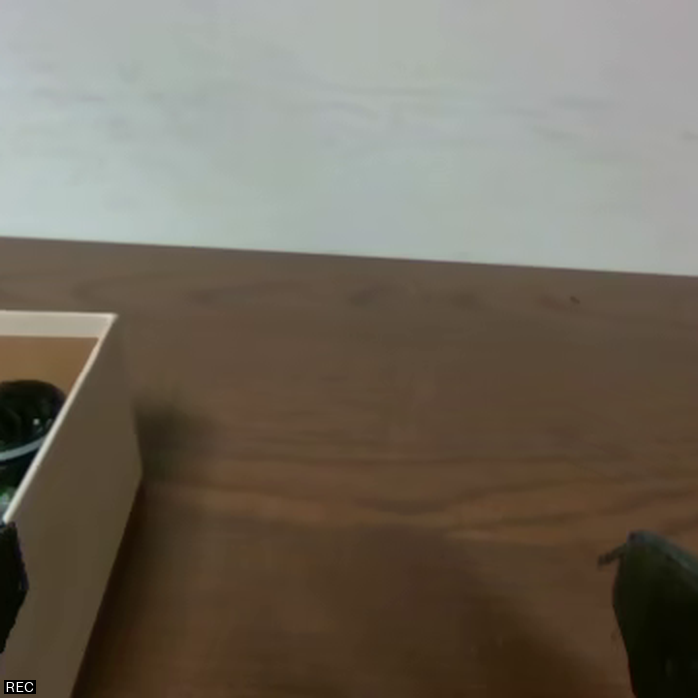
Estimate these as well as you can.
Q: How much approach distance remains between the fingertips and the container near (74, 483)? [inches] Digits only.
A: 5.0
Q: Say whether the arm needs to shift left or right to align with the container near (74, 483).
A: left
